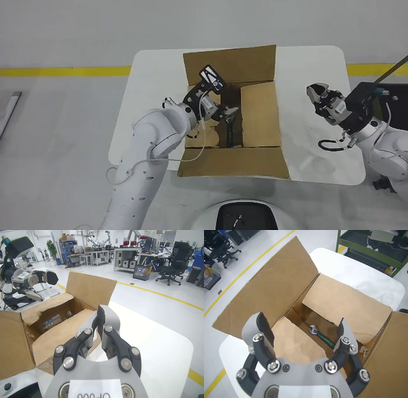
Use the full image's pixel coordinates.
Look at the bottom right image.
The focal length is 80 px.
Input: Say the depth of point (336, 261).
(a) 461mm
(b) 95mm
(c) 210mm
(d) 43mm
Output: (a)
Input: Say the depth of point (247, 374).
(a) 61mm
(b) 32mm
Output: (a)
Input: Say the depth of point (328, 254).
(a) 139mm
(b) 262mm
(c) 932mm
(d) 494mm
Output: (d)
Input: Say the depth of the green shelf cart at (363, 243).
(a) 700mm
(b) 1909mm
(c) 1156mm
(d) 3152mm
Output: (a)
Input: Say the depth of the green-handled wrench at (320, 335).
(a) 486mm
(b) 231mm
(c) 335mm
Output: (c)
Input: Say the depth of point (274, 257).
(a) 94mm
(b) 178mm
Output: (b)
